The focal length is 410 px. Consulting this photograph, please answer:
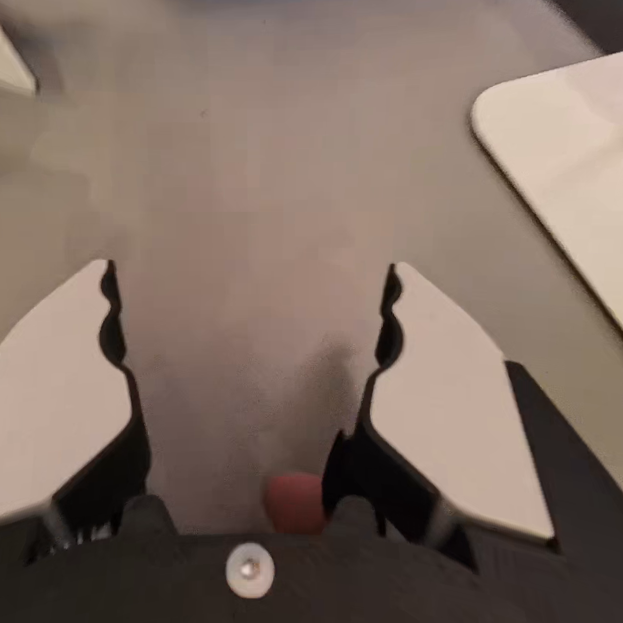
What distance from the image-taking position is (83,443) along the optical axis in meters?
0.064

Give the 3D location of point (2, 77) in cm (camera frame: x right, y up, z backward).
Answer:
(-12.3, 9.3, -13.9)

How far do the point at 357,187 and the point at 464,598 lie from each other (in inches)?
6.86

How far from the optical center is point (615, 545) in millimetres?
65

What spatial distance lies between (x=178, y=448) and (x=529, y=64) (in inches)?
10.99

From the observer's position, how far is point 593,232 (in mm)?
205

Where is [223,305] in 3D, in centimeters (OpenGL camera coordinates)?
(-3.8, 0.3, -16.7)

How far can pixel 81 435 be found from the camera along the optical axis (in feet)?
0.215

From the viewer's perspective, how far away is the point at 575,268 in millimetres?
203

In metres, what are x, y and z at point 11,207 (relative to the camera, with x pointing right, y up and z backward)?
(-0.138, 0.048, -0.165)

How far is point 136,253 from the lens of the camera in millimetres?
168

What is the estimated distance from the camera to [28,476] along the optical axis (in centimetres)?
5.9

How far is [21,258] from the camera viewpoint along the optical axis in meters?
0.158

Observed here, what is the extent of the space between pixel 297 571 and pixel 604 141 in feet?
0.851

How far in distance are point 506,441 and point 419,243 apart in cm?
12.9

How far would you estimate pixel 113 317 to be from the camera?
9.4 centimetres

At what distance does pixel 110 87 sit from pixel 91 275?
15.2 centimetres
